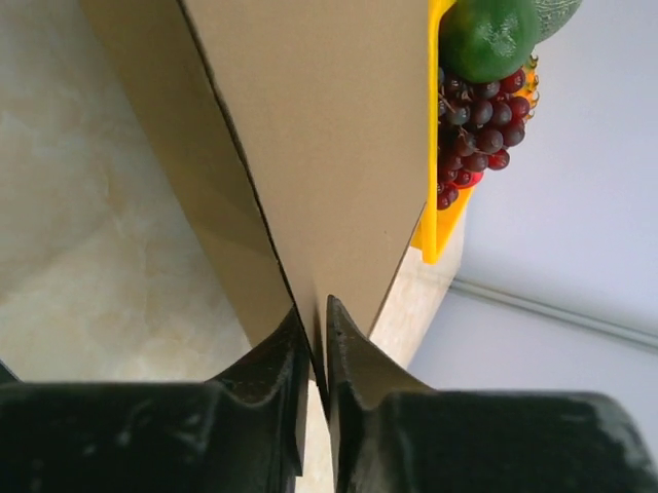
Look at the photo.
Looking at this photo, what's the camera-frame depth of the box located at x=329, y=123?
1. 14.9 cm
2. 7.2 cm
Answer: 1
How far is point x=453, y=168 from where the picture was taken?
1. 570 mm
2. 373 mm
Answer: 2
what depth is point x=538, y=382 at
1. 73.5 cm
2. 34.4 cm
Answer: 1
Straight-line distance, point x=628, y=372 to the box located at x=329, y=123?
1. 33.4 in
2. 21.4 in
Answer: 1
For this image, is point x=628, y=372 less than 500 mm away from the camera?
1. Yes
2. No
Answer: 2
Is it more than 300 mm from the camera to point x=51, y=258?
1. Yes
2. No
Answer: 2
